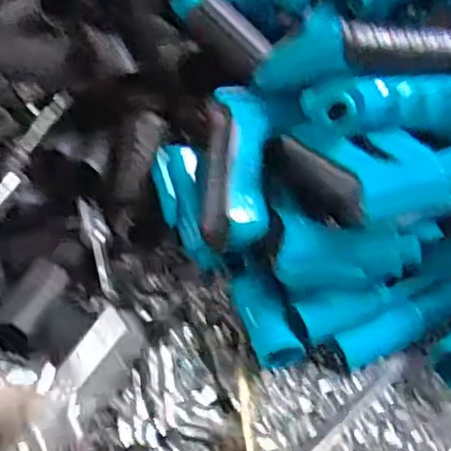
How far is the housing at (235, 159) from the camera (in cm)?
43.9
